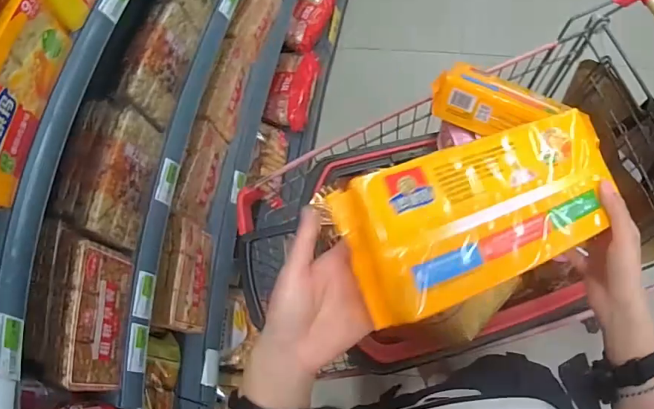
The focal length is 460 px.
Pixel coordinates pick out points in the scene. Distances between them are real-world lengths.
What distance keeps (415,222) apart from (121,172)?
0.515m

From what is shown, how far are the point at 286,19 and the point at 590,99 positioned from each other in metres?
0.824

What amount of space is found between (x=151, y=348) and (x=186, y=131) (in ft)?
1.506

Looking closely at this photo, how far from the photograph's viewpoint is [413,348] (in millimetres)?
551

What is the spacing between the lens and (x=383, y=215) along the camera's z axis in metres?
0.356

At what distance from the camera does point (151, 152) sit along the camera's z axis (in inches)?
29.43

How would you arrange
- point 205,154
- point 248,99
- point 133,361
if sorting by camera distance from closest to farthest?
point 133,361
point 205,154
point 248,99

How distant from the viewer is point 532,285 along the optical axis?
27.81 inches

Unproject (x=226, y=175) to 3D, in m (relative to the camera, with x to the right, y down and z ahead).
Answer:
(-0.237, -0.060, 1.049)

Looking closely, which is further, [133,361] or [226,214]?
[226,214]

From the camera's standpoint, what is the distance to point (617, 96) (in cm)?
59.3

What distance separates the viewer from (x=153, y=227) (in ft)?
2.477

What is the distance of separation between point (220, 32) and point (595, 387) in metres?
0.871

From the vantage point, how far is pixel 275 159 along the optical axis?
124.7 cm

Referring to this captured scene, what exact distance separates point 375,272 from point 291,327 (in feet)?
0.262

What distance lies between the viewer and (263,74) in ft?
3.684

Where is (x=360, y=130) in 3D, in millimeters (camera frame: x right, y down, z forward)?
(55, -122, 756)

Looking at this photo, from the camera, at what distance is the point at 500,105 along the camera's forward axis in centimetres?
57.3

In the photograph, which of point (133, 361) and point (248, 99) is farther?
point (248, 99)

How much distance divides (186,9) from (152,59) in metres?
0.123

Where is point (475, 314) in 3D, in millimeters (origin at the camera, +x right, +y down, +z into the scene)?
(179, 142, 544)

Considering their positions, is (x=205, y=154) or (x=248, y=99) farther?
(x=248, y=99)

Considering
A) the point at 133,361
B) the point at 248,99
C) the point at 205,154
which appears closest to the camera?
the point at 133,361
